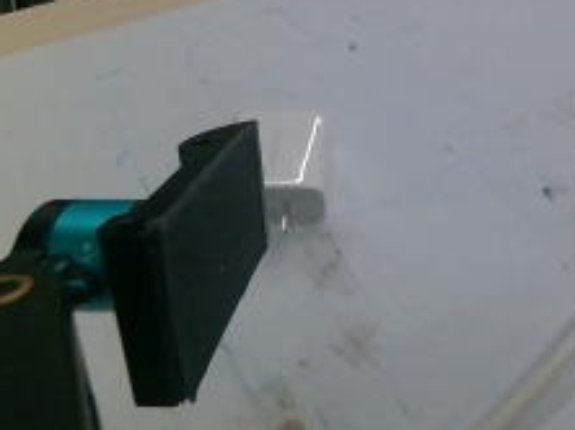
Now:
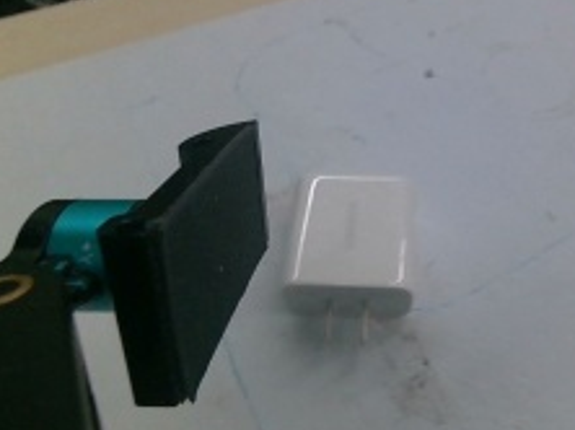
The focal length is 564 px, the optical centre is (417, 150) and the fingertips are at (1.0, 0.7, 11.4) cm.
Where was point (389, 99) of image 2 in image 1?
[318, 66]
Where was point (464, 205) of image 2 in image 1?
[377, 142]
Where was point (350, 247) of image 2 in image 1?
[274, 161]
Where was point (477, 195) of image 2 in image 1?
[388, 134]
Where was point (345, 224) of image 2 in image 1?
[271, 145]
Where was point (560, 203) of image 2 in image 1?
[457, 139]
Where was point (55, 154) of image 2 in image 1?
[33, 116]
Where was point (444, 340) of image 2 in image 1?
[354, 237]
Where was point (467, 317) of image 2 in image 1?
[374, 221]
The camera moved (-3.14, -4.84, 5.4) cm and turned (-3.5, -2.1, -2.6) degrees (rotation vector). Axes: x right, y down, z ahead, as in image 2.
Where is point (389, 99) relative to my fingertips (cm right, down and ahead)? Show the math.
In image 1: (318, 66)
Lens distortion: small
Without the rotation = (318, 66) rotated by (3.5, 2.1, 2.6) degrees = (343, 27)
Shift in y = 27 − 99 = -72 px
Pixels from centre = 27 − 150 = -123 px
Depth = (focal length × move down − pixels from centre × move ahead) ÷ shift = (564 × (-4.84) − (-123) × 5.4) ÷ (-72) = (-2729.76 − (-664.2)) ÷ (-72) = -2065.56 ÷ (-72) = 28.7 cm
Right of the camera = (x − centre x) × depth ÷ focal length = (389 − 417) × 28.7 ÷ 564 = -1.4 cm
Down from the camera = (y − centre y) × depth ÷ focal length = (99 − 150) × 28.7 ÷ 564 = -2.6 cm
Offset = (right, down, depth) − fingertips = (-1.4, -2.6, 28.7) − (1.0, 0.7, 11.4) = (-2.4, -3.3, 17.3) cm
Between the fingers? no
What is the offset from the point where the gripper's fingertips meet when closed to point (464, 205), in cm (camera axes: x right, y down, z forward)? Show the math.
In image 1: (377, 142)
Lens distortion: small
Without the rotation = (377, 142) rotated by (3.5, 2.1, 2.6) degrees = (399, 106)
Shift in y = 106 − 205 = -99 px
Pixels from centre = 106 − 150 = -44 px
Depth = (focal length × move down − pixels from centre × move ahead) ÷ shift = (564 × (-4.84) − (-44) × 5.4) ÷ (-99) = (-2729.76 − (-237.6)) ÷ (-99) = -2492.16 ÷ (-99) = 25.2 cm
Right of the camera = (x − centre x) × depth ÷ focal length = (464 − 417) × 25.2 ÷ 564 = 2.1 cm
Down from the camera = (y − centre y) × depth ÷ focal length = (205 − 150) × 25.2 ÷ 564 = 2.5 cm
Offset = (right, down, depth) − fingertips = (2.1, 2.5, 25.2) − (1.0, 0.7, 11.4) = (1.1, 1.8, 13.8) cm
Between the fingers? no
